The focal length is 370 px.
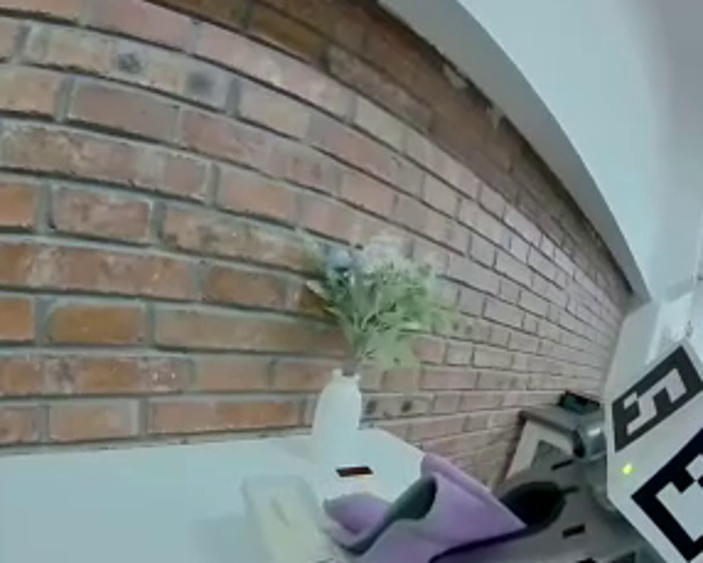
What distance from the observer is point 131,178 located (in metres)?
0.386

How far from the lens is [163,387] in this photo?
16.18 inches

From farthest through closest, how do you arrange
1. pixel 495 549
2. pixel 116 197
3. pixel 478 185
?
pixel 478 185
pixel 116 197
pixel 495 549

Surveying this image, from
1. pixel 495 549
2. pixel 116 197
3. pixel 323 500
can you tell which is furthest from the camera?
pixel 116 197

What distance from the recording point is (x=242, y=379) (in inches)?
19.09

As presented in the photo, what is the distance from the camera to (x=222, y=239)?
462mm

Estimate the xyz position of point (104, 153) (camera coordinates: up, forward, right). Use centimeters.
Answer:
(15.4, 36.6, -25.7)

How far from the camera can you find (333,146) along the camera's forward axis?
1.856 ft

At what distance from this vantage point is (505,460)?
1148 mm

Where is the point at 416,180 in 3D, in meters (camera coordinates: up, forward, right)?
(0.182, 0.693, 0.116)

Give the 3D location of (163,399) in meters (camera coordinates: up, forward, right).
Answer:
(-0.137, 0.411, -0.236)

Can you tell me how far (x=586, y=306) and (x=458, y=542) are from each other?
158.1 cm

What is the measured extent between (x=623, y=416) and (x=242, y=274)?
0.431 m

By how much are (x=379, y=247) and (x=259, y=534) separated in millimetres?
381

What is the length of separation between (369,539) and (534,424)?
3.746 ft

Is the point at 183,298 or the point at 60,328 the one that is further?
the point at 183,298

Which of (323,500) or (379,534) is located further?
(323,500)

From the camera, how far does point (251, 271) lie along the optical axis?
0.490m

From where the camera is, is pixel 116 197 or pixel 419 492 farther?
pixel 116 197

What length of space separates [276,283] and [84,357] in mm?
265

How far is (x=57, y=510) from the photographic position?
227 mm

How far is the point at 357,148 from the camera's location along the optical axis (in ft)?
1.960

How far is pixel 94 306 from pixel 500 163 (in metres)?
0.863
